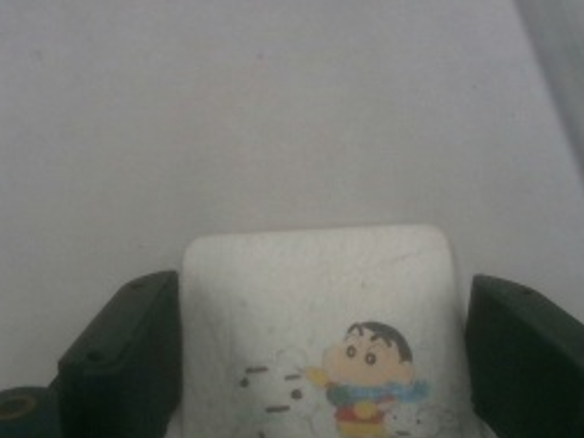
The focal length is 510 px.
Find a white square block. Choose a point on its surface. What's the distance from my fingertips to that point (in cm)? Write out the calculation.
Where the fingertips would meet: pixel (317, 302), depth ≈ 11.2 cm
White square block: pixel (330, 425), depth ≈ 8.3 cm
Ahead = object depth - fingertip depth = 8.3 - 11.2 = -2.9 cm
Right of the fingertips ≈ 0.0 cm
Down from the fingertips ≈ 1.9 cm
Straight-line distance = √(ahead² + right² + down²) = √((-2.9)² + 0.0² + 1.9²) = 3.5 cm
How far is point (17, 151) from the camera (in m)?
0.122
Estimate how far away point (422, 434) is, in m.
0.083
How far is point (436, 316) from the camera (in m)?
0.088
